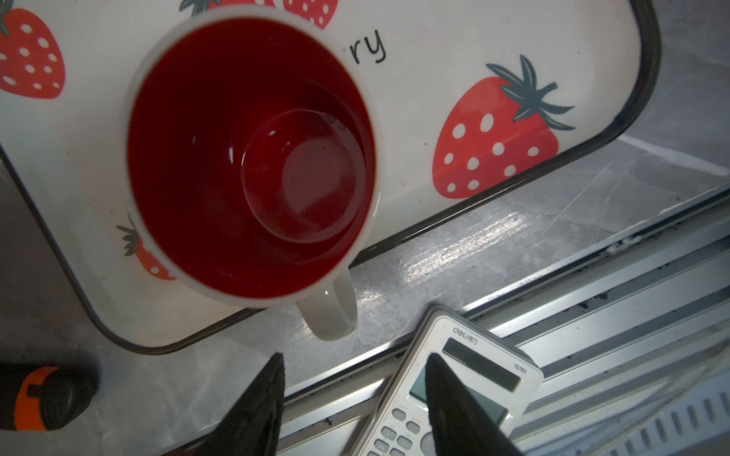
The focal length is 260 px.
distance from camera to the point at (79,116), in centimetres? No need to be exact. Number only. -> 16
Camera-to-tray located at (434,39) range, in centimetres? No need to be exact. Number only. -> 15
So how far away from us is the point at (111,85) in this picture, in centimetres? No need to be exact. Number only. -> 16
